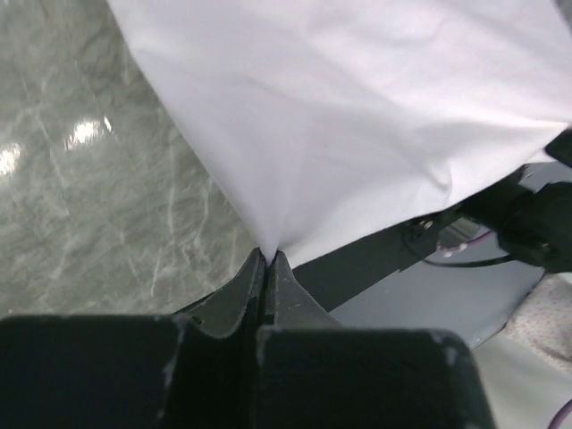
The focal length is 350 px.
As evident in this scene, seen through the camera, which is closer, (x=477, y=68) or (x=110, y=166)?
(x=477, y=68)

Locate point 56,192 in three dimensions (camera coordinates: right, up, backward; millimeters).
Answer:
(-148, 16, -224)

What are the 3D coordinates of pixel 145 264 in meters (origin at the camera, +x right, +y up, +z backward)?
(-0.113, -0.038, -0.281)

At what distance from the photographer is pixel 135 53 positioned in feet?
0.631

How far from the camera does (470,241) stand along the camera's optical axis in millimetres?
498

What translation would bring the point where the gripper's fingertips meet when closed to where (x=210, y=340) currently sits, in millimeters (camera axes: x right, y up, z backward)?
(-3, 3, 107)

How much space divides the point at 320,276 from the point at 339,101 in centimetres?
22.1

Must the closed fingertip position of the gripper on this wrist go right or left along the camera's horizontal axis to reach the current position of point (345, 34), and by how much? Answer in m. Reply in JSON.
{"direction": "right", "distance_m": 0.042}

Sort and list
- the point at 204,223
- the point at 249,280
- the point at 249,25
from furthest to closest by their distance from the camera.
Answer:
the point at 204,223 → the point at 249,25 → the point at 249,280

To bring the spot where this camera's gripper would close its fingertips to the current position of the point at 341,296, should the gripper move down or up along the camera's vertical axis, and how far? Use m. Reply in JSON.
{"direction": "down", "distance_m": 0.079}

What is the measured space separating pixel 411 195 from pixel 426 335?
178mm

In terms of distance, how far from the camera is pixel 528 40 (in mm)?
202

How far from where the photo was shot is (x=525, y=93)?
8.03 inches

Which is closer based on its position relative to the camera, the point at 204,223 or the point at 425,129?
the point at 425,129

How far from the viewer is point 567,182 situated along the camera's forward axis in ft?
1.144

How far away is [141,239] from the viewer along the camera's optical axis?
27.0cm

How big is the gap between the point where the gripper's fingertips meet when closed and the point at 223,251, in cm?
17.2

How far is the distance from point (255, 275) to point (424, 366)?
0.082 metres

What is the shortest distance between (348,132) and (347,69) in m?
0.039

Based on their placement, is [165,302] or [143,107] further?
[165,302]

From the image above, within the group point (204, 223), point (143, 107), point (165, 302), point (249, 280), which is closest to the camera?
point (249, 280)

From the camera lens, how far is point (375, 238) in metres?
0.401

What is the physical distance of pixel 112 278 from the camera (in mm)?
274

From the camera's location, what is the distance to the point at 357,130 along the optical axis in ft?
0.703

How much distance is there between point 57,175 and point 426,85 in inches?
9.35

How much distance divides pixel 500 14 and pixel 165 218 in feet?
0.846

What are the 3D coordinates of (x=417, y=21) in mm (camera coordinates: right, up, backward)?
(80, 117, -207)
